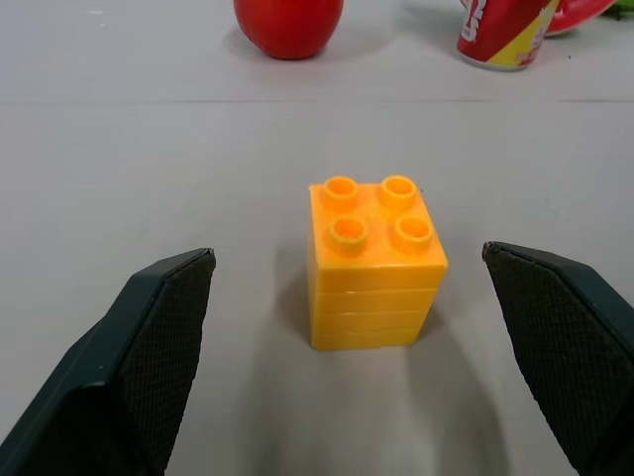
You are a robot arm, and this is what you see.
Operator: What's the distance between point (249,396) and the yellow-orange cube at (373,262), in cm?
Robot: ~5.2 centimetres
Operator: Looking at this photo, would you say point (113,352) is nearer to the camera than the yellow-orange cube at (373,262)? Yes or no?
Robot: yes
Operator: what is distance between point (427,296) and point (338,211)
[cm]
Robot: ~3.3 centimetres
